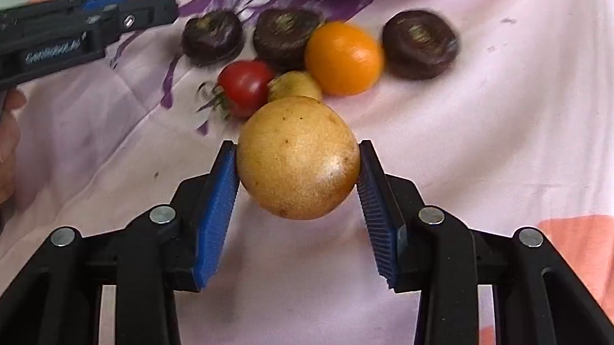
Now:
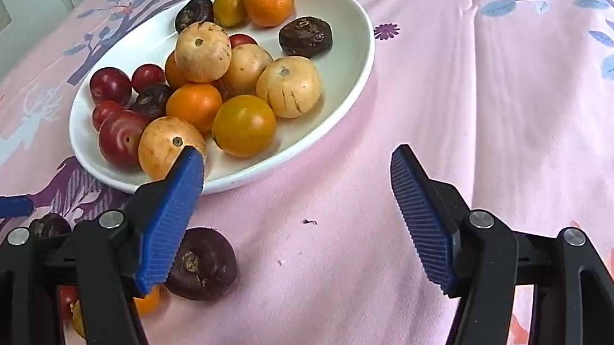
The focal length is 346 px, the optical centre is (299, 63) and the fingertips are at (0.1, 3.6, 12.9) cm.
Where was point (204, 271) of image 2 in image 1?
[437, 40]
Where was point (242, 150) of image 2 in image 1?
out of view
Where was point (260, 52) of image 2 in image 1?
out of view
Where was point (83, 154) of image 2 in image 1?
out of view
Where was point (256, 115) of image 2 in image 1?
out of view
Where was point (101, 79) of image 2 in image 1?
out of view
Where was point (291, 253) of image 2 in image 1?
[498, 43]
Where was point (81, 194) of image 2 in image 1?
out of view
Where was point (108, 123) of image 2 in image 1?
out of view
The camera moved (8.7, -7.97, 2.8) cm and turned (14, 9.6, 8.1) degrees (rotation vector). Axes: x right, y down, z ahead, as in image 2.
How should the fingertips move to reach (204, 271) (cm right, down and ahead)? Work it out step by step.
In image 1: (437, 40)
Lens distortion: too large to triangulate
Depth by eye ≈ 14.1 cm
Right of the camera ≈ -4.6 cm
Down from the camera ≈ 10.1 cm
Offset = (right, down, depth) − fingertips = (-4.6, 10.1, 14.1) − (0.1, 3.6, 12.9) = (-4.7, 6.5, 1.2) cm
Would closing now pinch that exact spot? no
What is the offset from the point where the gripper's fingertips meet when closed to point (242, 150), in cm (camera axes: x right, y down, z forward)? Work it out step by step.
In image 1: out of view, so can't triangulate
Depth by eye ≈ 19.3 cm
Right of the camera ≈ -3.3 cm
Down from the camera ≈ 5.1 cm
Offset = (right, down, depth) − fingertips = (-3.3, 5.1, 19.3) − (0.1, 3.6, 12.9) = (-3.4, 1.5, 6.4) cm
Would closing now pinch that exact spot? no
